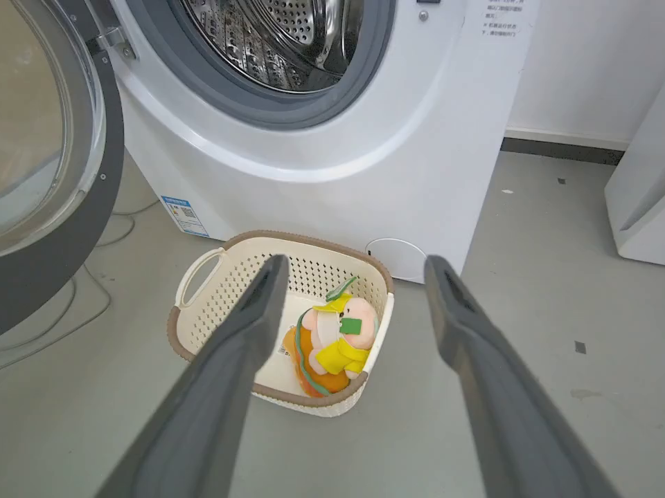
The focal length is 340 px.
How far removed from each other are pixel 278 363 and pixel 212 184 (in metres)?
0.329

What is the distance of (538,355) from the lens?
21.34 inches

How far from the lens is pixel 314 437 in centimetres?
50.6

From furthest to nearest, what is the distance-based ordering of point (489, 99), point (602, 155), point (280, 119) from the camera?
1. point (602, 155)
2. point (280, 119)
3. point (489, 99)

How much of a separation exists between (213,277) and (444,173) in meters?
0.384

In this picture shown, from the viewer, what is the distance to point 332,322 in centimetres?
48.7

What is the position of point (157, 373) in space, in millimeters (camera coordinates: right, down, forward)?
(-304, 216, 605)

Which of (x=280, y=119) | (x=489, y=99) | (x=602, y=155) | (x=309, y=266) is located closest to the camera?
(x=489, y=99)

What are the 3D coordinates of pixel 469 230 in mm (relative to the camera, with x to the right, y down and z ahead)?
(197, -27, 481)

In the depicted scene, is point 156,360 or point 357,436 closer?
point 357,436

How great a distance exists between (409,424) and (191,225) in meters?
0.571

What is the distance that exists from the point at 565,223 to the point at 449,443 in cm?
53.1

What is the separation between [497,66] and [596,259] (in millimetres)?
532

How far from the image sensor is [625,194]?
24.65 inches

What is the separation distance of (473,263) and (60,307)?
2.825 feet

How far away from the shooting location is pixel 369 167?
0.456 m

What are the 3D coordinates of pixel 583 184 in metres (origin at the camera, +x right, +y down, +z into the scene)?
(0.605, -0.157, 0.782)

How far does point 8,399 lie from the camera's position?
23.73 inches

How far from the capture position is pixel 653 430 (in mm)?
448

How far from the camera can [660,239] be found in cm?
55.9

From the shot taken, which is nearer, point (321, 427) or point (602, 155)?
point (321, 427)

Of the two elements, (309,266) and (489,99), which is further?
(309,266)

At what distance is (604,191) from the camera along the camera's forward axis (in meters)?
0.759
